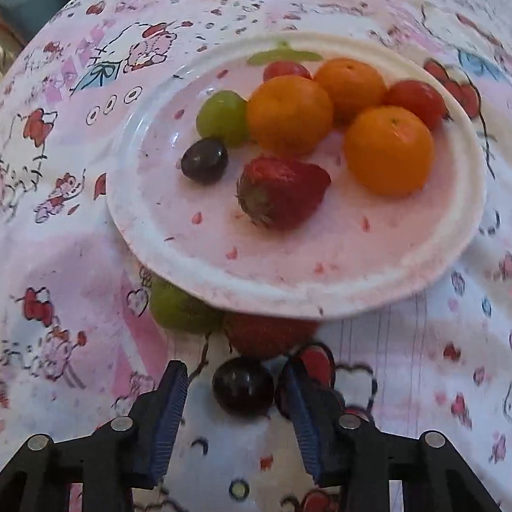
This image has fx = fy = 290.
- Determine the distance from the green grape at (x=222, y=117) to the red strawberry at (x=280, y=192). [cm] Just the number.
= 6.4
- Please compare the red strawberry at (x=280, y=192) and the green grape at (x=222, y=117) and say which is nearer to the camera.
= red strawberry
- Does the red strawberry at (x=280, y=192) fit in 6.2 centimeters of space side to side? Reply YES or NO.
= YES
